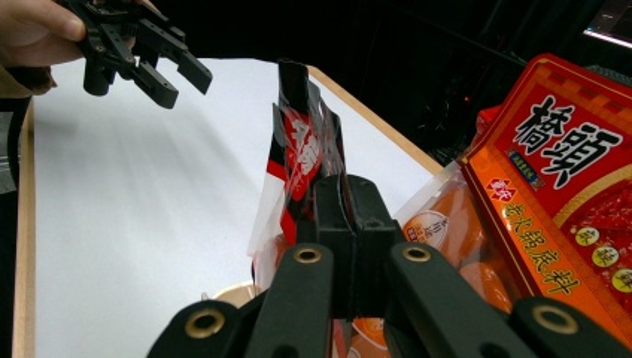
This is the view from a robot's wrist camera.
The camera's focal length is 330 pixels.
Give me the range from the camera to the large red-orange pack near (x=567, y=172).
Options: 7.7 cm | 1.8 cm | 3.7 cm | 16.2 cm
16.2 cm
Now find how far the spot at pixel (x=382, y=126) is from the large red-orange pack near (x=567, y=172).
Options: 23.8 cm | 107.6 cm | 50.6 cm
50.6 cm
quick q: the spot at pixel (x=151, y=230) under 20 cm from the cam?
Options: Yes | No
No
